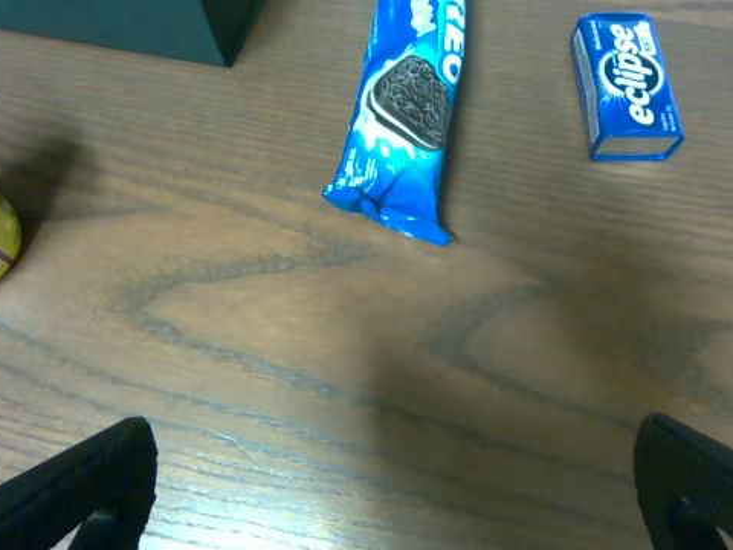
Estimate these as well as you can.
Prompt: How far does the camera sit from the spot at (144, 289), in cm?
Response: 22

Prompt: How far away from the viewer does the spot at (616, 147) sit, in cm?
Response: 23

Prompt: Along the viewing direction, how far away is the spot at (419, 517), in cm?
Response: 18

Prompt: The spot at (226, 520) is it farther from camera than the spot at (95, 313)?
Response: no

